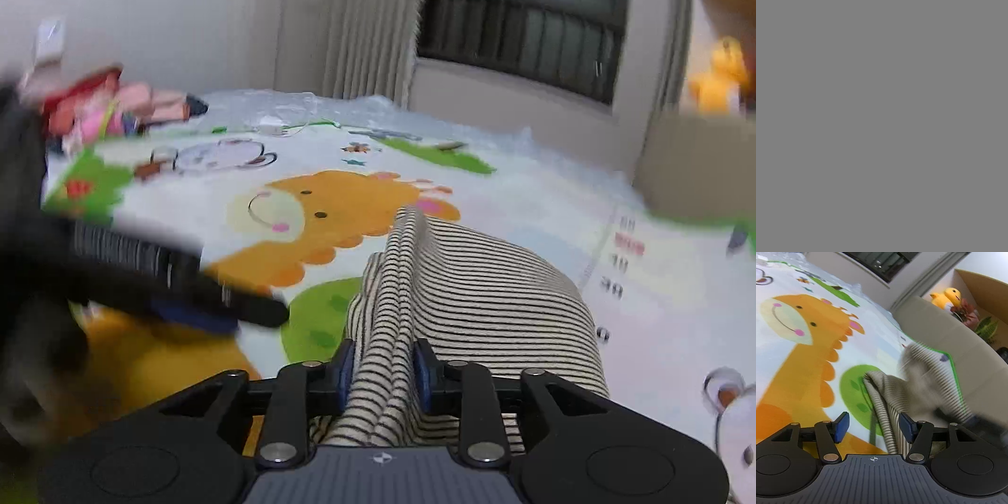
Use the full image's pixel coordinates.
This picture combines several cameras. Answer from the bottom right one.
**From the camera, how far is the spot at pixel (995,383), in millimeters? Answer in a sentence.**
Measured from the camera, the spot at pixel (995,383) is 443mm away.

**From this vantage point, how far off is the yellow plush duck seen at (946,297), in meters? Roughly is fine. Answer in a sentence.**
The distance from the camera to the yellow plush duck seen at (946,297) is 1.08m.

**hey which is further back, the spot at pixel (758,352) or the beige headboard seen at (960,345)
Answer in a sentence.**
Between the spot at pixel (758,352) and the beige headboard seen at (960,345), the one lying at greater depth is the beige headboard seen at (960,345).

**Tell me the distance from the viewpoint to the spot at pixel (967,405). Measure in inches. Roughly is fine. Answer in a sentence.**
The camera sees the spot at pixel (967,405) at a depth of 20in.

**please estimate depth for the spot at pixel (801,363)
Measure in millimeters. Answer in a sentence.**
In camera coordinates, the spot at pixel (801,363) has a depth of 172mm.

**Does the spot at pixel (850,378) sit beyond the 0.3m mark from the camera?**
nope

